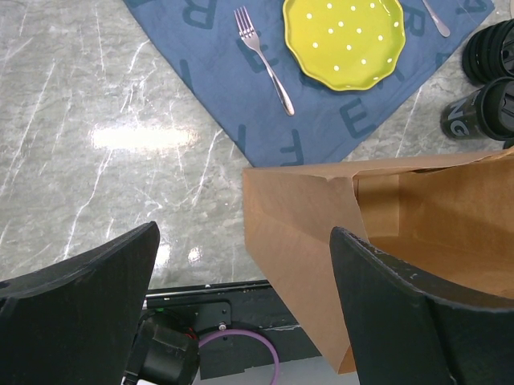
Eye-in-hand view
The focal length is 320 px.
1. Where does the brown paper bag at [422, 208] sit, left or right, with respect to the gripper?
right
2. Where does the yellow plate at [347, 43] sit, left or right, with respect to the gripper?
right
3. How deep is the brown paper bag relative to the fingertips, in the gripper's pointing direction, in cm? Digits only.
19.4
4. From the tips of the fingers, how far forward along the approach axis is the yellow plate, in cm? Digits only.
40.3
